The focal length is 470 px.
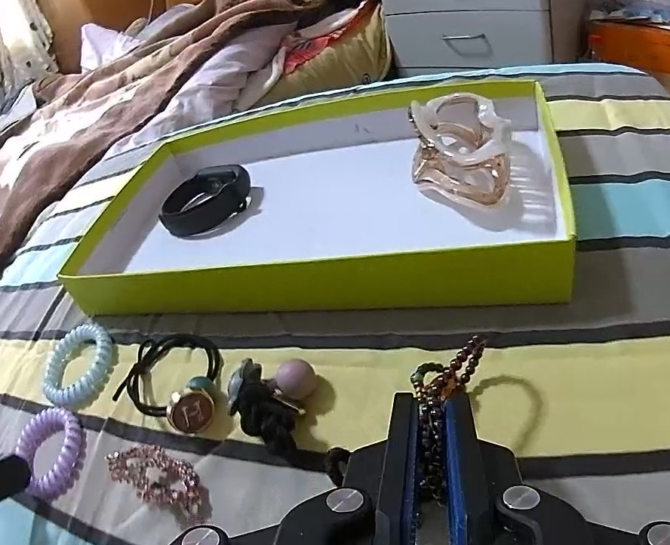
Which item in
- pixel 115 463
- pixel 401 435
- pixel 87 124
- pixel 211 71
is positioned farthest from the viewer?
pixel 87 124

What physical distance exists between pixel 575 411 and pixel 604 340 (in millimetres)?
31

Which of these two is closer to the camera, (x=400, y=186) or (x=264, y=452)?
(x=264, y=452)

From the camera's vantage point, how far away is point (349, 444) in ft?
0.50

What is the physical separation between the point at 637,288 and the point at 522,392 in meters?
0.07

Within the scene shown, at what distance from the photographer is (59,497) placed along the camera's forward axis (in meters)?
0.17

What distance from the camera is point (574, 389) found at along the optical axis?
0.14 m

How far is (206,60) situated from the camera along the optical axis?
80.9 centimetres

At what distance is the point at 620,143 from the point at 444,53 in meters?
0.83

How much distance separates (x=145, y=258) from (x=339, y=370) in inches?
6.66

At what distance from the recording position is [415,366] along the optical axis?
16.6 centimetres

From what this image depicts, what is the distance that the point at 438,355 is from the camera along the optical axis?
166 mm

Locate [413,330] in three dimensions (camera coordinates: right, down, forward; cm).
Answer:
(3.0, 2.2, 17.8)

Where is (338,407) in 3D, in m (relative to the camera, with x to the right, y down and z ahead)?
(0.000, 0.049, 0.164)

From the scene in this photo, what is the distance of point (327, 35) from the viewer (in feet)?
3.13

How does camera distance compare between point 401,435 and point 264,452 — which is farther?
point 264,452

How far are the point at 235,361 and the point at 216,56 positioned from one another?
2.560 ft

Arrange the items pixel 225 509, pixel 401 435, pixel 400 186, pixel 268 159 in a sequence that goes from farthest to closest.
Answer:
pixel 268 159, pixel 400 186, pixel 225 509, pixel 401 435

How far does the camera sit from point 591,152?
22.6 cm

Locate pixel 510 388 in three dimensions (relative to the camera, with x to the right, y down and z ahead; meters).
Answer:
(0.059, 0.040, 0.146)

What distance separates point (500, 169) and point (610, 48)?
39.18 inches

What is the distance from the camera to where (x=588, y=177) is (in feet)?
0.69
